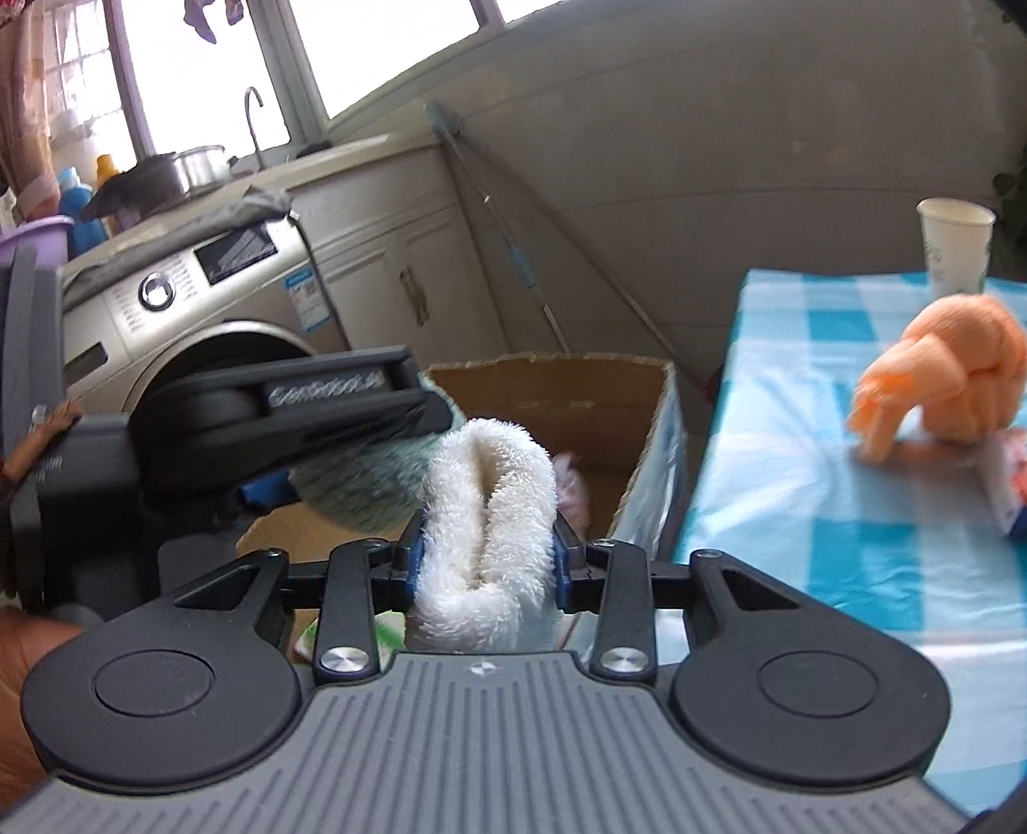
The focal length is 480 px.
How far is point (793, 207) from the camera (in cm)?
69.0
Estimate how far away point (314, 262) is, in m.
0.78
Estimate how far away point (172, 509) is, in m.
0.11
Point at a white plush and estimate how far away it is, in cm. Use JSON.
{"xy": [483, 595], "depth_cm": 9.6}
